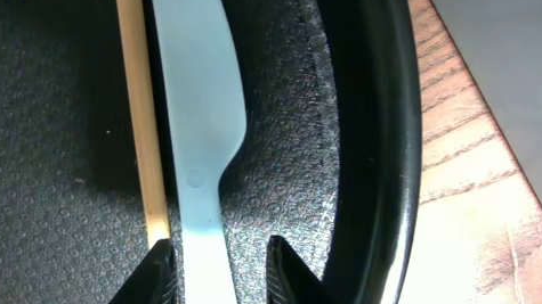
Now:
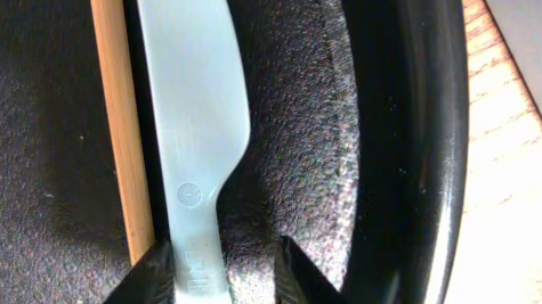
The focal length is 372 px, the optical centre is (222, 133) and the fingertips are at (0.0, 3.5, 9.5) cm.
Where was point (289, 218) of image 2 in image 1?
[281, 201]
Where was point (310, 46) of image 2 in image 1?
[297, 57]
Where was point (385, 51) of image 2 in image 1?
[358, 62]
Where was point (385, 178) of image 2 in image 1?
[361, 167]
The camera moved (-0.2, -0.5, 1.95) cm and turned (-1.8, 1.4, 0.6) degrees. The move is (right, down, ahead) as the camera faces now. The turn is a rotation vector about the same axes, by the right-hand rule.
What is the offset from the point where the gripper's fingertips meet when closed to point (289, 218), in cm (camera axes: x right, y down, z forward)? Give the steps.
Same point in image 1: (281, 201)
Lens distortion: small
Without the rotation = (281, 201) rotated by (1.8, -1.4, -0.6) degrees = (272, 188)
Disparity in y = 188 − 218 = -30 px
Pixels from centre = 188 − 133 = 55 px
Depth = (focal length × move down − pixels from centre × move ahead) ÷ disparity = (372 × (-0.5) − 55 × 1.95) ÷ (-30) = (-186 − 107.25) ÷ (-30) = -293.25 ÷ (-30) = 9.8 cm
Right of the camera = (x − centre x) × depth ÷ focal length = (289 − 222) × 9.8 ÷ 372 = 1.8 cm
Down from the camera = (y − centre y) × depth ÷ focal length = (218 − 133) × 9.8 ÷ 372 = 2.2 cm
Offset = (right, down, depth) − fingertips = (1.8, 2.2, 9.8) − (0.0, 3.5, 9.5) = (1.8, -1.3, 0.3) cm
Between the fingers? maybe
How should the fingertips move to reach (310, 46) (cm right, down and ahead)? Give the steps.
Same point in image 1: (297, 57)
Lens distortion: small
Without the rotation = (297, 57) rotated by (1.8, -1.4, -0.6) degrees = (287, 44)
Disparity in x = 287 − 310 = -23 px
Pixels from centre = 287 − 222 = 65 px
Depth = (focal length × move right − pixels from centre × move ahead) ÷ disparity = (372 × (-0.2) − 65 × 1.95) ÷ (-23) = (-74.4 − 126.75) ÷ (-23) = -201.15 ÷ (-23) = 8.7 cm
Right of the camera = (x − centre x) × depth ÷ focal length = (310 − 222) × 8.7 ÷ 372 = 2.1 cm
Down from the camera = (y − centre y) × depth ÷ focal length = (46 − 133) × 8.7 ÷ 372 = -2.0 cm
Offset = (right, down, depth) − fingertips = (2.1, -2.0, 8.7) − (0.0, 3.5, 9.5) = (2.1, -5.5, -0.8) cm
Between the fingers? no
